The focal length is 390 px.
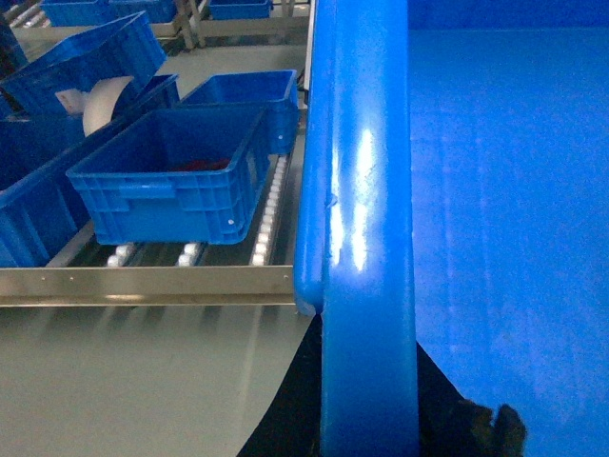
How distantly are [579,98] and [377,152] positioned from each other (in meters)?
0.253

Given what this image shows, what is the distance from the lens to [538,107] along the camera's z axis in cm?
25.3

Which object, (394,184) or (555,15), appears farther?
(555,15)

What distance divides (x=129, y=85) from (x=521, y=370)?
3.667 ft

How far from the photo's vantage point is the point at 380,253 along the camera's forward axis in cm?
7.0

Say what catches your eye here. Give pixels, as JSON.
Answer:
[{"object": "blue box", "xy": [172, 176]}, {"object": "roller shelf", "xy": [143, 284]}]

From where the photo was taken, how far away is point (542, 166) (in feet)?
0.793

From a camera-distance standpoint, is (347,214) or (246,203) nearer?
(347,214)

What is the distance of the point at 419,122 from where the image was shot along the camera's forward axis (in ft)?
0.824

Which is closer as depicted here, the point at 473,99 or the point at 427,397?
the point at 427,397

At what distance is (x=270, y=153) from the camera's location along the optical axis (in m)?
1.063

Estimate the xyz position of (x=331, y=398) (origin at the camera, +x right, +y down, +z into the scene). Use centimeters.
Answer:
(0.3, 2.7, 6.3)

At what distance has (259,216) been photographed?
3.080ft

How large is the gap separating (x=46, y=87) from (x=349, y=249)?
47.98 inches

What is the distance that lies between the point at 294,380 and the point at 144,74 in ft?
3.948

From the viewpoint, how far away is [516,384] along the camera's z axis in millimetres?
206

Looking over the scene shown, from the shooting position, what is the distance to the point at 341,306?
6.7cm

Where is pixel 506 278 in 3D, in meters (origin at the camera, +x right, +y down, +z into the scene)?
(0.113, 0.025, 0.224)
